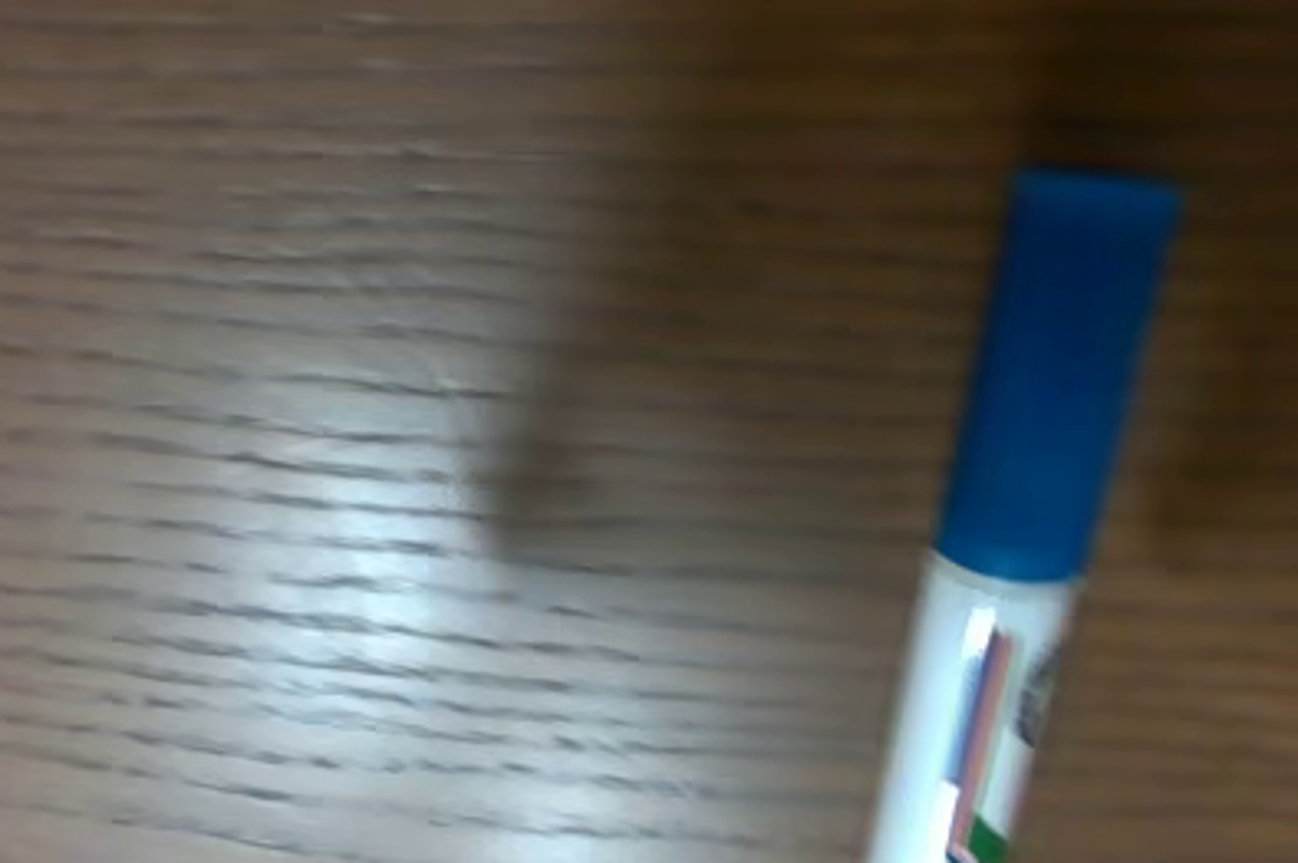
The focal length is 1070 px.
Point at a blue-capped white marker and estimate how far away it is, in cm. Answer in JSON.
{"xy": [1088, 225], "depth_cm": 9.6}
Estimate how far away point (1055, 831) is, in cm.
13.4
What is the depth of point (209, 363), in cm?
12.5
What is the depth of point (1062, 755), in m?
0.130
